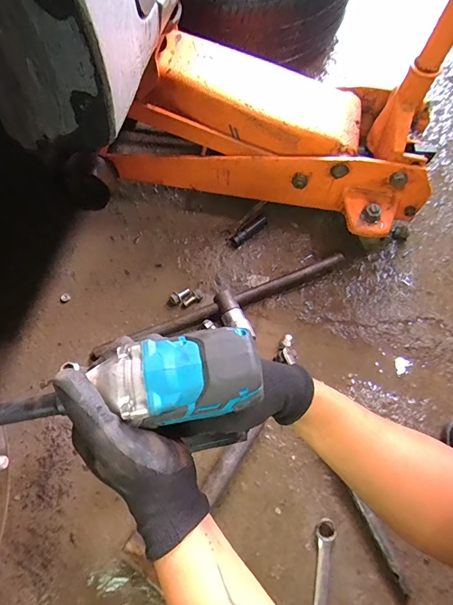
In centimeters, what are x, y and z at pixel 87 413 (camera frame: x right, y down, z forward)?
(-9.2, 7.3, 24.9)

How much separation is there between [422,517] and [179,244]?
0.559 metres

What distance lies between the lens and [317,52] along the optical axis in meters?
0.859

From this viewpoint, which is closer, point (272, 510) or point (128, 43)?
point (128, 43)

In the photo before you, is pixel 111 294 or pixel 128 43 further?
pixel 111 294

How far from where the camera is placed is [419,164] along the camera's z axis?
59.1 cm

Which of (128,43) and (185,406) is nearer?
(185,406)

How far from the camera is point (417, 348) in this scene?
644mm

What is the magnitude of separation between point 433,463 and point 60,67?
442mm

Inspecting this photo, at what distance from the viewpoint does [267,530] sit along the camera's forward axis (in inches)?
20.88

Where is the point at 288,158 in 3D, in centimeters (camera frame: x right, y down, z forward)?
(9.9, -23.2, 60.9)

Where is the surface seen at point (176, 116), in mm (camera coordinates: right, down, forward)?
(-81, -300, 611)

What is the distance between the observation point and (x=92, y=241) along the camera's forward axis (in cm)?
72.2

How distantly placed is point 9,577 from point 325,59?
1.155 m

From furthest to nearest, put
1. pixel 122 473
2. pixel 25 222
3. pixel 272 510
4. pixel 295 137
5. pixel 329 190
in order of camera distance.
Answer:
pixel 25 222 → pixel 329 190 → pixel 295 137 → pixel 272 510 → pixel 122 473

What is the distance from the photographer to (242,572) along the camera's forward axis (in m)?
0.270

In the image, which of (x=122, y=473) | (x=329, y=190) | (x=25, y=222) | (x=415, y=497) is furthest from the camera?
(x=25, y=222)

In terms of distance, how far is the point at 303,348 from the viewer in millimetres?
642

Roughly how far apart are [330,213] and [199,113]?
30.5cm

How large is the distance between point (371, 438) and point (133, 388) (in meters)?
0.213

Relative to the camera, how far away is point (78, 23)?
0.816 feet

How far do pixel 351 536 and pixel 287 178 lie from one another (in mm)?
565

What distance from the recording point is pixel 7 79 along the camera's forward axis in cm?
33.0
